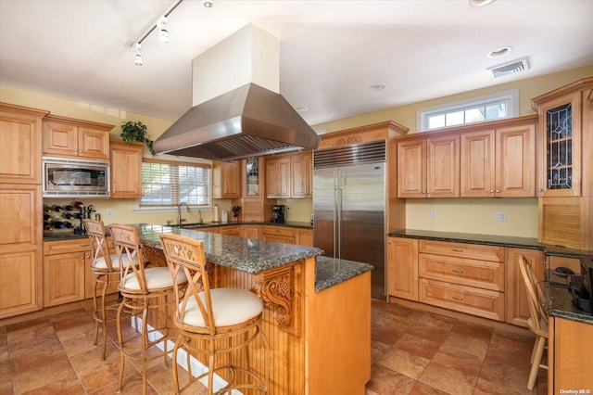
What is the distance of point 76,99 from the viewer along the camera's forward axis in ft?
12.7

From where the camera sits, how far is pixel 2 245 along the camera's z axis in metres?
3.04

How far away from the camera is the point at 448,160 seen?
3465 millimetres

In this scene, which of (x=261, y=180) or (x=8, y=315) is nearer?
(x=8, y=315)

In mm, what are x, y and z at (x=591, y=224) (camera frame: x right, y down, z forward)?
(2553, 236, 2408)

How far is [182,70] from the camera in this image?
2.94 metres

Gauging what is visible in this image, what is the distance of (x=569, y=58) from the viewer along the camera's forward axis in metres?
2.71

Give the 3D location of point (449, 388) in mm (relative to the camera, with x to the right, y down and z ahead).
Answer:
(1129, 1408, 2049)

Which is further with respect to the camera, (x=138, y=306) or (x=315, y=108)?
(x=315, y=108)

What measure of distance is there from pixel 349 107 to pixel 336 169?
0.96 m

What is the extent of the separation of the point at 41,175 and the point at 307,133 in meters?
3.31

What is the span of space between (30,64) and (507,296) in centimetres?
543

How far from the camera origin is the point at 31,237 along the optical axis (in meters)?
3.21

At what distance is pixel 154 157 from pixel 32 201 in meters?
1.76

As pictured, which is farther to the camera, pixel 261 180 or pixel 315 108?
pixel 261 180

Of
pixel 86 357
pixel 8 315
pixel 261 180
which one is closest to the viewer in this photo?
pixel 86 357

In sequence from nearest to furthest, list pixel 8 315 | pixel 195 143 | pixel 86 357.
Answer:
pixel 195 143 → pixel 86 357 → pixel 8 315

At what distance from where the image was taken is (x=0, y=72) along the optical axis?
301cm

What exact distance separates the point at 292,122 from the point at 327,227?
2.49 meters

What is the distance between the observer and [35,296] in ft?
10.5

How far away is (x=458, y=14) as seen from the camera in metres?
2.08

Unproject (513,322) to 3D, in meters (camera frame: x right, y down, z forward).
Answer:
(2.22, 1.27, 2.84)

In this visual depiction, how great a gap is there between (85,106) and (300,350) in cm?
447
